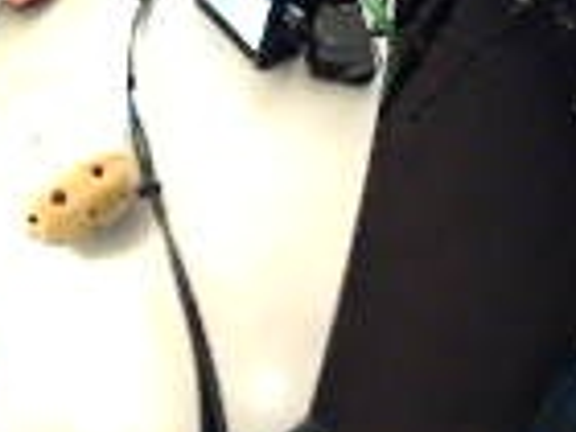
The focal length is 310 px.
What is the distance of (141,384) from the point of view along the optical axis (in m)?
0.211

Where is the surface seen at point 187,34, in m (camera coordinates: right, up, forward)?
(-0.098, 0.200, 0.303)

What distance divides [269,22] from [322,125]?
0.352 feet

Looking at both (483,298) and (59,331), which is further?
(59,331)

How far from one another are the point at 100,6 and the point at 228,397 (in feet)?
1.460

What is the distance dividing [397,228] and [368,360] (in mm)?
93

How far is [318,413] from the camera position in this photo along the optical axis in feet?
0.721

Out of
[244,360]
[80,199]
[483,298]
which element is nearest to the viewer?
[483,298]

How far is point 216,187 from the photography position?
0.265m

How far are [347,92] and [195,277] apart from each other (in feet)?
0.801

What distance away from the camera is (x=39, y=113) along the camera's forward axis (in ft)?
0.786

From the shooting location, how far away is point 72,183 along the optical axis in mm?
176

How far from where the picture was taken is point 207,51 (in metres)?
0.303

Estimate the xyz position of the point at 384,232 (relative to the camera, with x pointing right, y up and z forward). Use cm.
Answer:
(7.3, -1.1, 23.6)

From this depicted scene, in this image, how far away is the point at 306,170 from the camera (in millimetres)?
288

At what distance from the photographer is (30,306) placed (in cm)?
20.0

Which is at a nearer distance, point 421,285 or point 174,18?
point 421,285

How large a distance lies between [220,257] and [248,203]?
0.052 metres

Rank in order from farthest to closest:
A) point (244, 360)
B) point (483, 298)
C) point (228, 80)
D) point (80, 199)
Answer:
point (228, 80) → point (244, 360) → point (80, 199) → point (483, 298)

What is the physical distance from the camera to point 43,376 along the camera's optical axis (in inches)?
7.46

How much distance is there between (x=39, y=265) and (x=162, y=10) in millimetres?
309

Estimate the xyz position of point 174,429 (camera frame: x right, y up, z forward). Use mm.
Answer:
(-88, -178, 208)

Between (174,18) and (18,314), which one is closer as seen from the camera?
(18,314)
